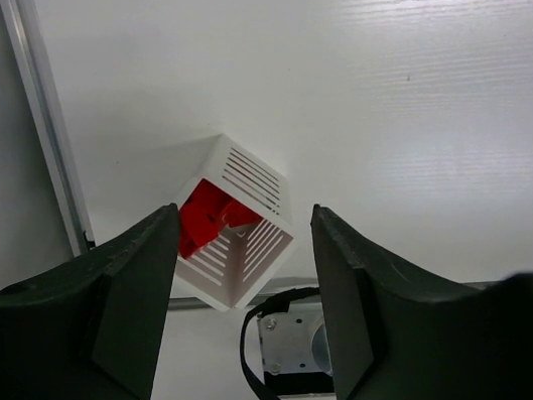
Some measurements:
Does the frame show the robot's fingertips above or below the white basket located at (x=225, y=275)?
Above.
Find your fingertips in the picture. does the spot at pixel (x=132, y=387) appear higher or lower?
Lower.
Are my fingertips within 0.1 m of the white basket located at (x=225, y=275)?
No.
